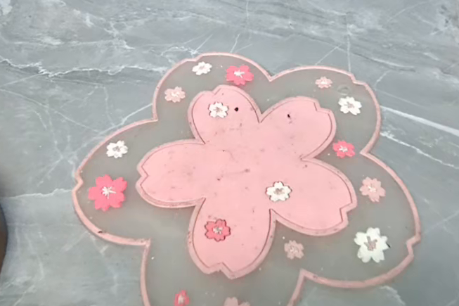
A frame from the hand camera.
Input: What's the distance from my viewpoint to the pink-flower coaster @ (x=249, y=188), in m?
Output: 0.219
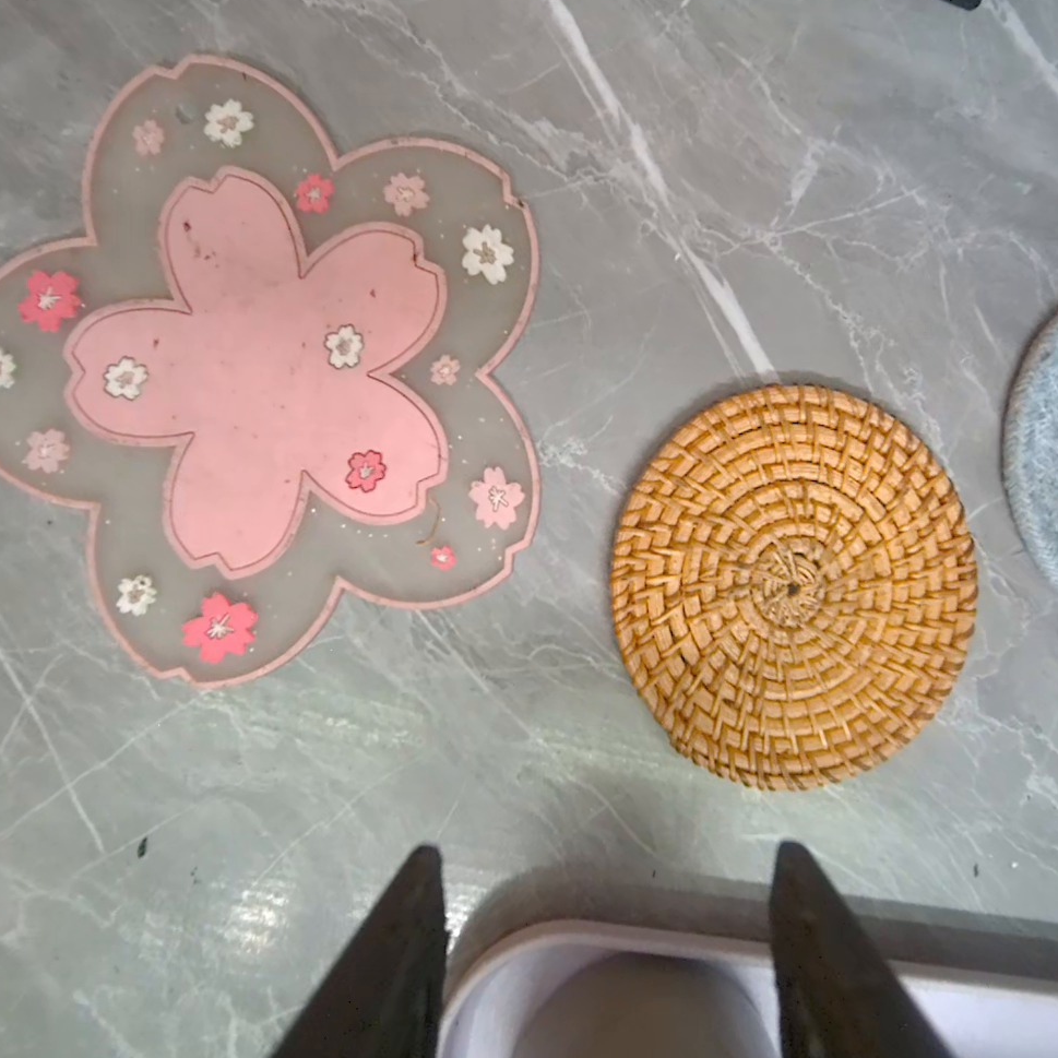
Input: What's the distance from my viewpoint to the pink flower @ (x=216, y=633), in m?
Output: 0.197
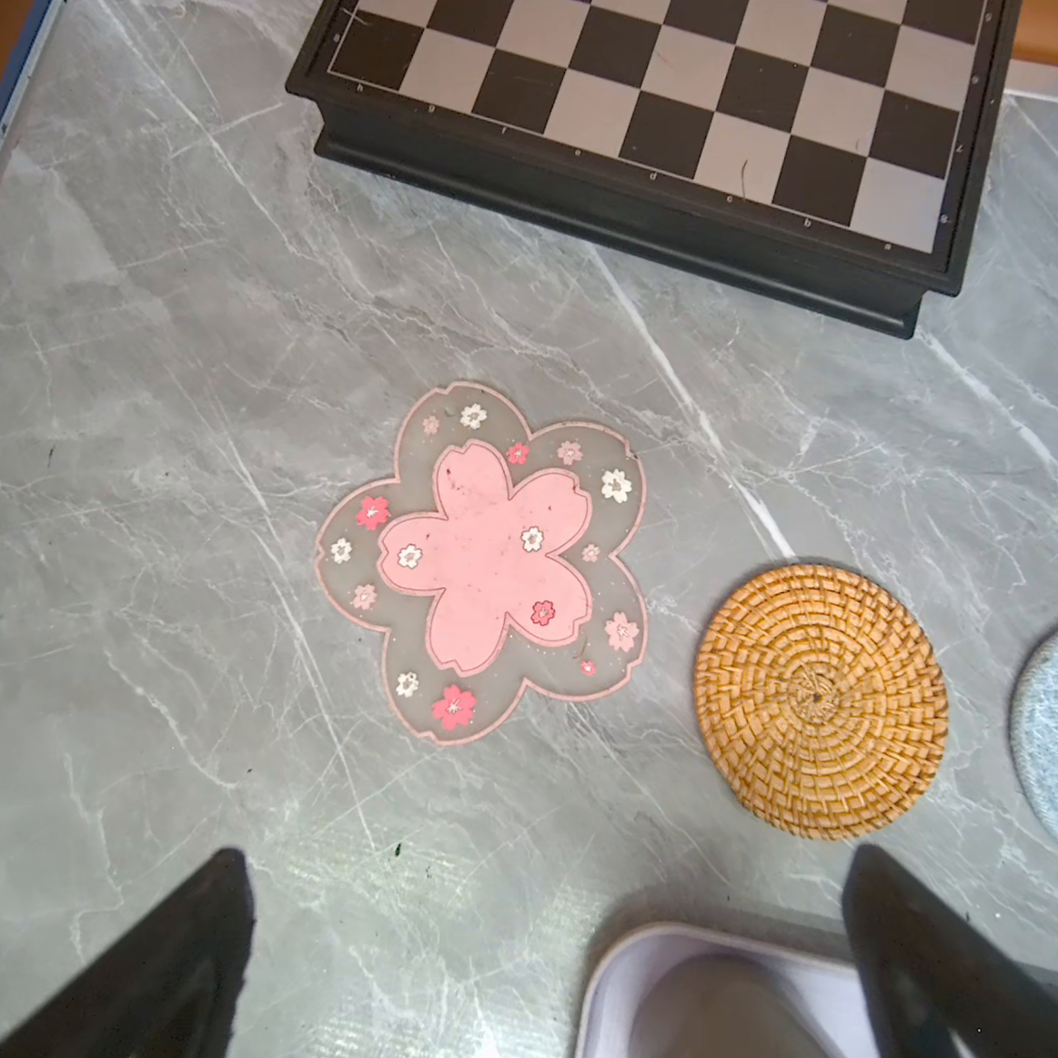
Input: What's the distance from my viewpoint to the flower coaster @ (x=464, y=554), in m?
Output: 0.281
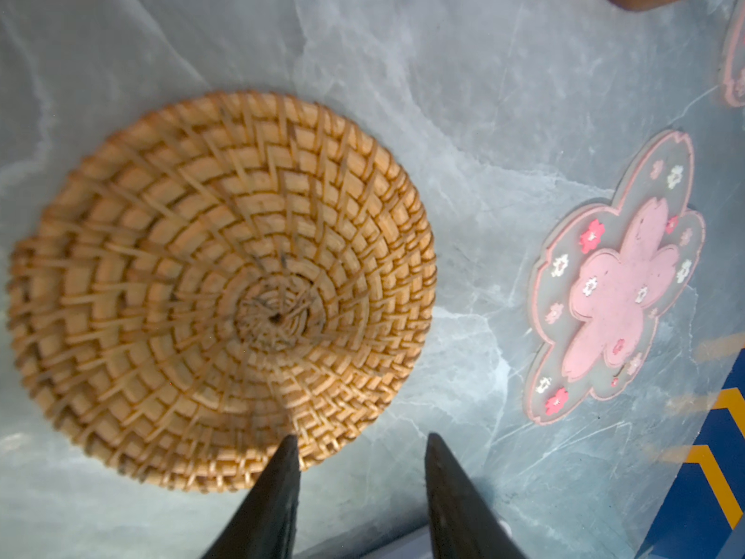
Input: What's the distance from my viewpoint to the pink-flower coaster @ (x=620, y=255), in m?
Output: 0.166
